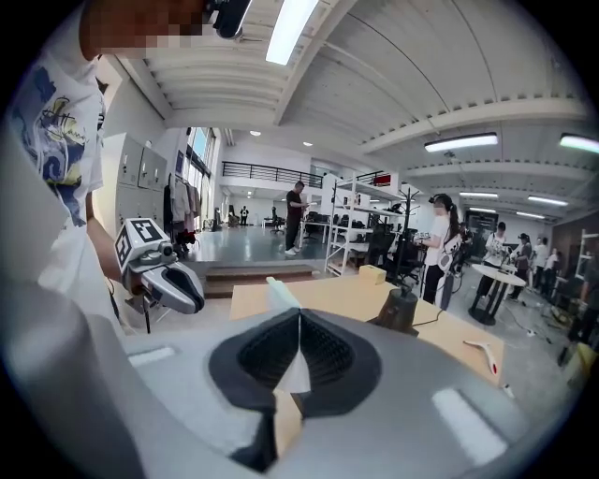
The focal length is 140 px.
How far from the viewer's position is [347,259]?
106.14 inches

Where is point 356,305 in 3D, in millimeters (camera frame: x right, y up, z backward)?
(278, -340, -639)

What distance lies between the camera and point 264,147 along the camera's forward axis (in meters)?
6.401

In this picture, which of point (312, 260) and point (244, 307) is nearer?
point (244, 307)

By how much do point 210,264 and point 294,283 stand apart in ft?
6.854

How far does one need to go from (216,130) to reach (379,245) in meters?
7.595

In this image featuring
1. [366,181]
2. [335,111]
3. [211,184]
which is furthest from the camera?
[366,181]

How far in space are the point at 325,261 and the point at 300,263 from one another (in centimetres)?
59.6

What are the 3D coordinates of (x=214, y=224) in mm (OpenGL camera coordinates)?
(-3700, 596, -5499)

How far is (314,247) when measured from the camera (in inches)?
162.04

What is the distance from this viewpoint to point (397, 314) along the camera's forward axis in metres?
0.358

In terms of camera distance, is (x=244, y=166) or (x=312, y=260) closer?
(x=312, y=260)

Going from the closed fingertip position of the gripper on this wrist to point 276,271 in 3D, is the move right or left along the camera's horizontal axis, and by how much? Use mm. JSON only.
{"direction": "left", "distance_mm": 410}

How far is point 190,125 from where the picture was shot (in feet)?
5.468

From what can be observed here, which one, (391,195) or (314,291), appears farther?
(391,195)

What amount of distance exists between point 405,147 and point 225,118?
3562mm

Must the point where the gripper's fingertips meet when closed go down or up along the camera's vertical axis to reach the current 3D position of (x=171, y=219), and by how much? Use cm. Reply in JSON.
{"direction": "up", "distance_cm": 36.8}

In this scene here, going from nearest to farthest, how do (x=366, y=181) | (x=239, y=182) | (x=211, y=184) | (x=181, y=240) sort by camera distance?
(x=181, y=240), (x=211, y=184), (x=239, y=182), (x=366, y=181)

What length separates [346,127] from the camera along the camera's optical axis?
2.200 meters

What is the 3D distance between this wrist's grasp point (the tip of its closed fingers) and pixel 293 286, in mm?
736

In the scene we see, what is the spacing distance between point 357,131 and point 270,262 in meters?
3.095

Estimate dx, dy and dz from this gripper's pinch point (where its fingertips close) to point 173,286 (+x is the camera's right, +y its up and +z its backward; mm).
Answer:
(-189, -23, -60)

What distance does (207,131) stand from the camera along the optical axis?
4.313 metres

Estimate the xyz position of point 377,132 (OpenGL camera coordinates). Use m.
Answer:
(1.484, 2.038, -2.133)

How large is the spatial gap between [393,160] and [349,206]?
222.0cm

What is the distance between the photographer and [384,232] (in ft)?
6.457

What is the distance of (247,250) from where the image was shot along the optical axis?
10.484 feet
